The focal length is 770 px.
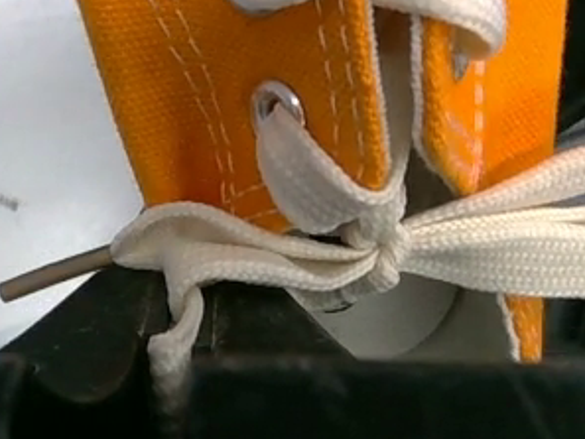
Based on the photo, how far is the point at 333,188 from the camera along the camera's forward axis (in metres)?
0.096

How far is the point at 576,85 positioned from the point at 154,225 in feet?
0.620

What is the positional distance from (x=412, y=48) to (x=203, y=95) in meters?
0.028

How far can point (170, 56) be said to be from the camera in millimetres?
101

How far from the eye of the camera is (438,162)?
0.102 meters

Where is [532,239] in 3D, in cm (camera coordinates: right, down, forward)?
(3.2, 0.2, 10.7)

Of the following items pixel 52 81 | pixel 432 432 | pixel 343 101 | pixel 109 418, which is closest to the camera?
pixel 432 432

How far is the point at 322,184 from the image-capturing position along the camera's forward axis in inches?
3.80

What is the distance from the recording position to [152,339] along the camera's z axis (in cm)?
8.6

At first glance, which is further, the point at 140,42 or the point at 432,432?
the point at 140,42

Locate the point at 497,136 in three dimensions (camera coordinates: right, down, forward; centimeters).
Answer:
(2.8, -1.2, 10.9)

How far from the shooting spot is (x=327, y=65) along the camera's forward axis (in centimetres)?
9.1

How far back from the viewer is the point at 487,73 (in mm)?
106

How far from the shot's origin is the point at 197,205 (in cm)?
10.9

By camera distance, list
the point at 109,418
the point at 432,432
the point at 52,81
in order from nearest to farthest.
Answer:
the point at 432,432 < the point at 109,418 < the point at 52,81

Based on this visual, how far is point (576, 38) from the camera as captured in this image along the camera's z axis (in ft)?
0.862

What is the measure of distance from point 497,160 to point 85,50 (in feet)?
1.242

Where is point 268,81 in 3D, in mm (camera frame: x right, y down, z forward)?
(-3, -18, 97)

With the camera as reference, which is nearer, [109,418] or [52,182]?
[109,418]

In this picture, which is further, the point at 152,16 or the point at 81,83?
the point at 81,83

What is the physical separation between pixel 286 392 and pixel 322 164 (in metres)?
0.063

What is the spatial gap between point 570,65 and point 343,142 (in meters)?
0.194
